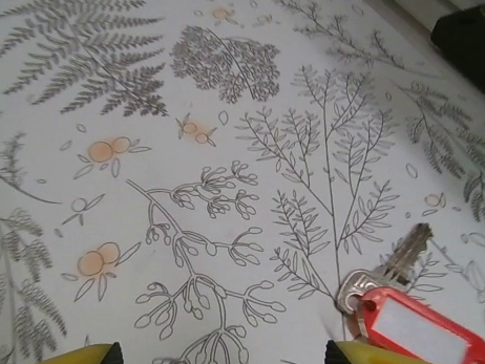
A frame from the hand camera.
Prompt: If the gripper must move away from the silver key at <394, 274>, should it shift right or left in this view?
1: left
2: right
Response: 1

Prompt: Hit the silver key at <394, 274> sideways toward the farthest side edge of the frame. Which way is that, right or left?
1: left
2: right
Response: 1

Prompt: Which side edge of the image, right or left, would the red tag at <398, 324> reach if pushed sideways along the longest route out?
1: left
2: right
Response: 1

